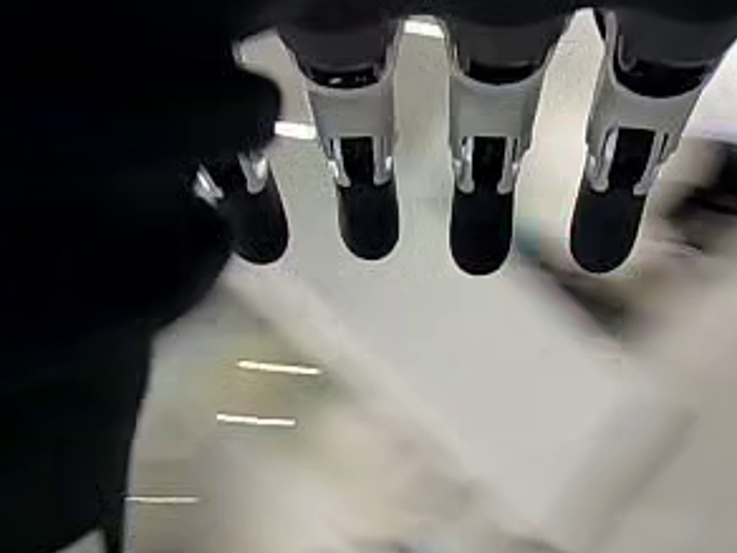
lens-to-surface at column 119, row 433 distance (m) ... 0.069
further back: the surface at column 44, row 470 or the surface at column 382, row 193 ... surface at column 382, row 193
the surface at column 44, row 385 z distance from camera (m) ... 0.058
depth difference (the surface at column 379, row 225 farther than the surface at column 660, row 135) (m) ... 0.059
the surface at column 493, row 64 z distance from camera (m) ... 0.159
